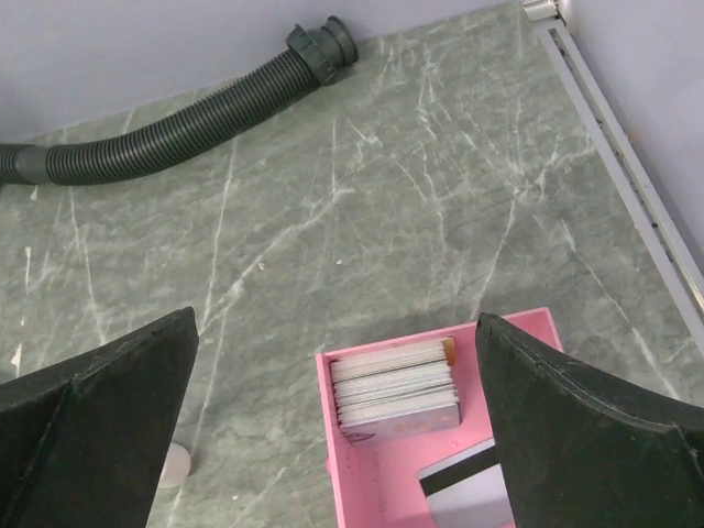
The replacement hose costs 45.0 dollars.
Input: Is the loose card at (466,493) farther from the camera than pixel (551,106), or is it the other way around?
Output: pixel (551,106)
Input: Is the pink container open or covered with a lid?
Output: It is open, with no lid on it.
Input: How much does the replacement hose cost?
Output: The replacement hose costs 45.0 dollars.
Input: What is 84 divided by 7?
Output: 84 divided by 7 is 12.
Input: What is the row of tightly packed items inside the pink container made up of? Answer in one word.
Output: Cards
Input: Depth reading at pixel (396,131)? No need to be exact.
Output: 500 mm
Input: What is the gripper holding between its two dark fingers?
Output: Nothing, they are apart
